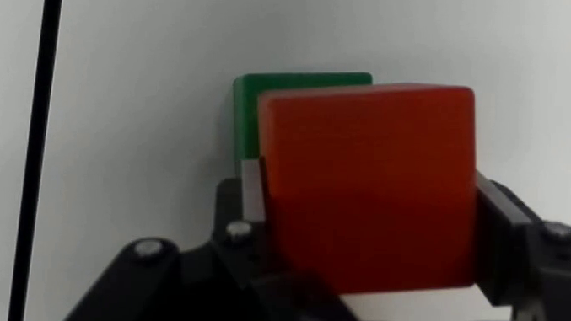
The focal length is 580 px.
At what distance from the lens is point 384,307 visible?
0.929 feet

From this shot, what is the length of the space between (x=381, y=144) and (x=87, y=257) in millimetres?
168

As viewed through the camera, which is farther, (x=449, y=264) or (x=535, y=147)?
(x=535, y=147)

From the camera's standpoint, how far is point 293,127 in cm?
14.3

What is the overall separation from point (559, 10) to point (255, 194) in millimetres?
203

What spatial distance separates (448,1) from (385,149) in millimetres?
151

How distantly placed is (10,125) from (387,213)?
0.181 meters

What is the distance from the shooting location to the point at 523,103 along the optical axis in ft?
0.916

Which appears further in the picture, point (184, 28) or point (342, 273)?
point (184, 28)

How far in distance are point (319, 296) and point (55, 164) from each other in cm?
18.9

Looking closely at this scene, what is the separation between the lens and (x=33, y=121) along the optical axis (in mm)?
251

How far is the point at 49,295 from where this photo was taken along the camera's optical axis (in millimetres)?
259

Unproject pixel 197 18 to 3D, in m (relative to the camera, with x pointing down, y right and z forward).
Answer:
(-0.064, -0.039, 0.253)

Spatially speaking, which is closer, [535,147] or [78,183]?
[78,183]

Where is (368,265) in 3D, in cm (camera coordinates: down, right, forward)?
(2.6, 2.1, 14.9)

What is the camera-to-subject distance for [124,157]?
256mm

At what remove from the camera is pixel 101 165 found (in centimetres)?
25.5

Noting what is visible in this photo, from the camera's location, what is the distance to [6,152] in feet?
0.818

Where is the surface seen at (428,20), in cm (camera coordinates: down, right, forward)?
(-6.5, 6.6, 26.8)

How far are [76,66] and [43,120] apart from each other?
29mm

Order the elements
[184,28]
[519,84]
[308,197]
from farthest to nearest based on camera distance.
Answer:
[519,84], [184,28], [308,197]

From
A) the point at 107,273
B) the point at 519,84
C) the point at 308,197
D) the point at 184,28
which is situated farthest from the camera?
the point at 519,84

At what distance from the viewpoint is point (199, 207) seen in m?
0.264
